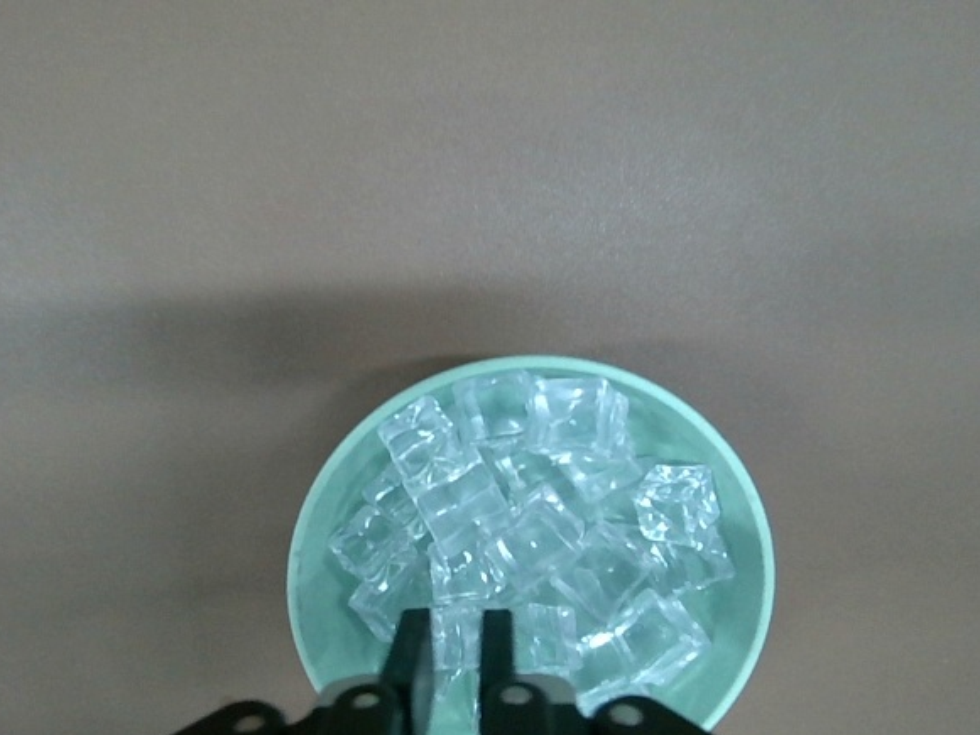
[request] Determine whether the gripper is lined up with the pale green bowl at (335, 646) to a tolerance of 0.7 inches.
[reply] no
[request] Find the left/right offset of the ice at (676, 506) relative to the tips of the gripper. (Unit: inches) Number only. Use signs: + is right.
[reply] 2.5
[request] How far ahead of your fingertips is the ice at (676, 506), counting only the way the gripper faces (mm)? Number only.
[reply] 30
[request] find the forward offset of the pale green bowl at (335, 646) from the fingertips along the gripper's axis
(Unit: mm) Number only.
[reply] 23
